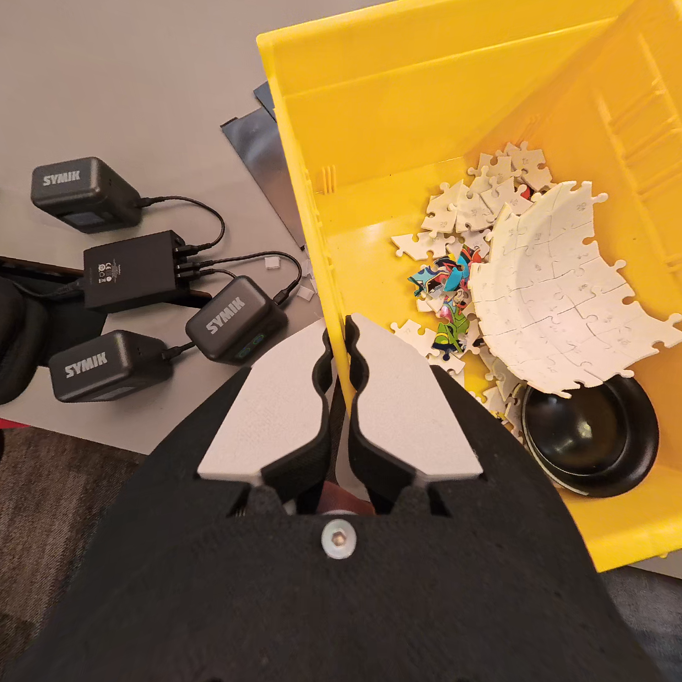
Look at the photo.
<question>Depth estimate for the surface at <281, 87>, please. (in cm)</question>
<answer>14.2</answer>
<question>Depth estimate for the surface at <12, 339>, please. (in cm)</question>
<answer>30.8</answer>
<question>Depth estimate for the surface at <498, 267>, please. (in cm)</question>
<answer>19.6</answer>
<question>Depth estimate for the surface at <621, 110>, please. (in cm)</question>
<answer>16.9</answer>
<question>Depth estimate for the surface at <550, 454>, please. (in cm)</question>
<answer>19.2</answer>
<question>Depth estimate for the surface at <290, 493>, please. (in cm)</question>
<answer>7.1</answer>
